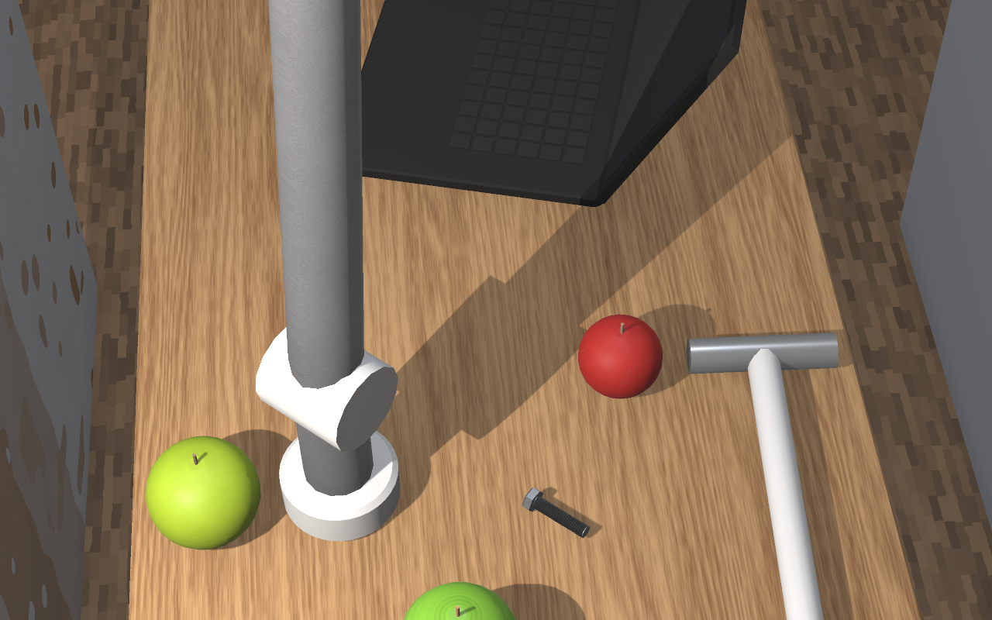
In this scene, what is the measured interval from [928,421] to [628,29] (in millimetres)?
795

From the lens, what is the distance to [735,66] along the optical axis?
1.631 meters

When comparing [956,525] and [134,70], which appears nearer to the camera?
[956,525]

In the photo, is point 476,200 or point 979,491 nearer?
point 476,200

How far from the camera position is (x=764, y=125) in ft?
5.206

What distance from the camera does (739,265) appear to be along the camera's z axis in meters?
1.491

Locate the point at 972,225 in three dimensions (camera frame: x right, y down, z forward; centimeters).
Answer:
(53.2, -9.5, 211.0)

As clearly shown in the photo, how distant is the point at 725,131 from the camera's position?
1583 millimetres

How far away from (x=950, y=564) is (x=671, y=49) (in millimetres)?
858

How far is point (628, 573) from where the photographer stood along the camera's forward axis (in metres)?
1.317

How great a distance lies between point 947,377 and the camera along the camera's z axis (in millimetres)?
2255

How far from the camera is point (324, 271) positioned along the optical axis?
1144 mm

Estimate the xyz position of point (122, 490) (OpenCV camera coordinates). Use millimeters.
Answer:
(-430, 208, 2177)

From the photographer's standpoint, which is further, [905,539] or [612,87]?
[905,539]

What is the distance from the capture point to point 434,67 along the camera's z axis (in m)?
1.617

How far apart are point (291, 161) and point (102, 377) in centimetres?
125.8

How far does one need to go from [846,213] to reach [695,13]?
997mm
